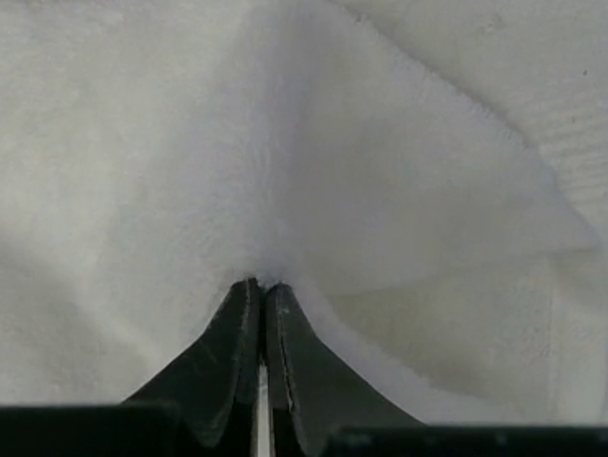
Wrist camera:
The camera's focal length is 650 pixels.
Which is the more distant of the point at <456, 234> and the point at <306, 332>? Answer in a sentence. Ranking the point at <456, 234> and the point at <306, 332> by depth, the farther comes out as the point at <456, 234>.
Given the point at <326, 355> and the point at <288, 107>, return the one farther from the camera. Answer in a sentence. Of the point at <326, 355> and the point at <288, 107>, the more distant from the viewpoint is the point at <288, 107>.
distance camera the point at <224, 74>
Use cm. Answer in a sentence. The estimated depth of the point at <224, 74> from the camera is 18.6cm.
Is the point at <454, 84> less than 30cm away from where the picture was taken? Yes
